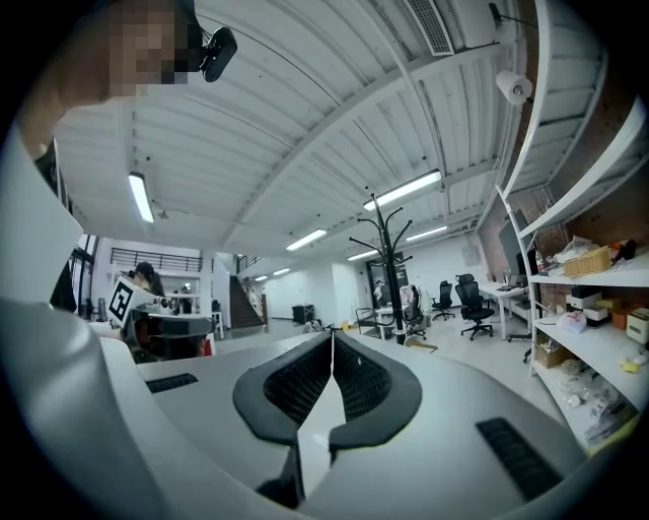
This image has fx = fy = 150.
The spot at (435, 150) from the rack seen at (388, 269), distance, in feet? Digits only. 7.1
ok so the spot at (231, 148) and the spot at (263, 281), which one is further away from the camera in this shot spot at (263, 281)
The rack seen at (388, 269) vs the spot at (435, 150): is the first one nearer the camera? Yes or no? Yes
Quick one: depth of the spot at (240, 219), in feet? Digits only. 8.6
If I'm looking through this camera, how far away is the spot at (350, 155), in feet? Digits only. 5.9
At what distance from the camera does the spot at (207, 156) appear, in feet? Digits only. 4.5
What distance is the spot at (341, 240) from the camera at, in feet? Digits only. 15.7
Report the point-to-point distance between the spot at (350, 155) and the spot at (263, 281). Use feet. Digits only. 20.5
